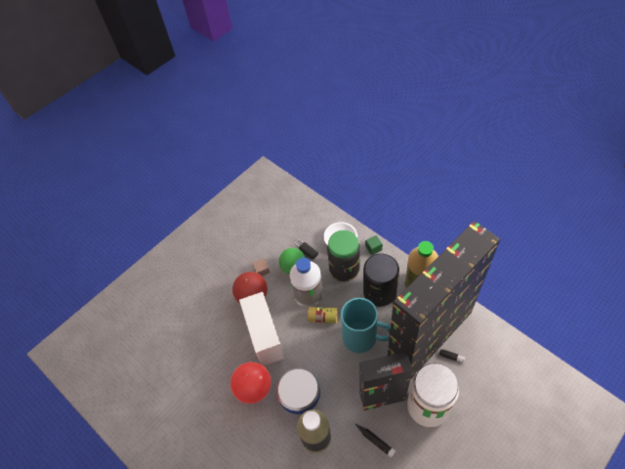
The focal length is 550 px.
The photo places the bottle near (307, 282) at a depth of 113.4 centimetres.
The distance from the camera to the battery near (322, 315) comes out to 117.2 centimetres.
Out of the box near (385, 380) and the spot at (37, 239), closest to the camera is the box near (385, 380).
